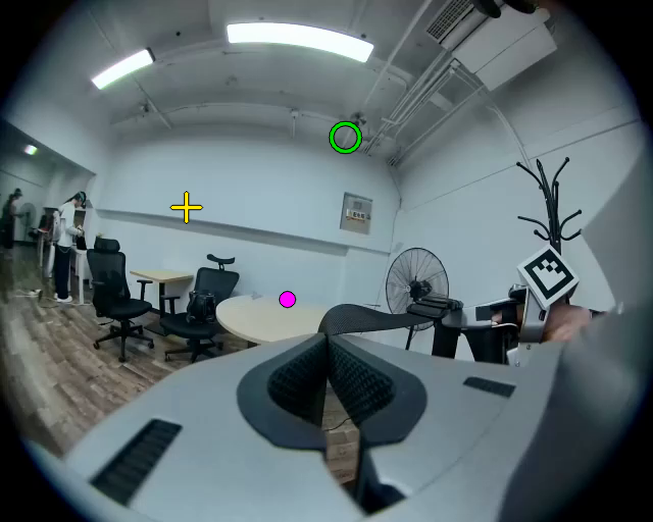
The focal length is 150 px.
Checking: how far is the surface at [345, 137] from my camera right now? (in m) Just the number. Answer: 2.10
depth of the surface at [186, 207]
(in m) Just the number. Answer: 1.80
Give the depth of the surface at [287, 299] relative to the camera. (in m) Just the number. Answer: 1.58
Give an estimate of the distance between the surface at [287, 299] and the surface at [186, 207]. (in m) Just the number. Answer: 2.11
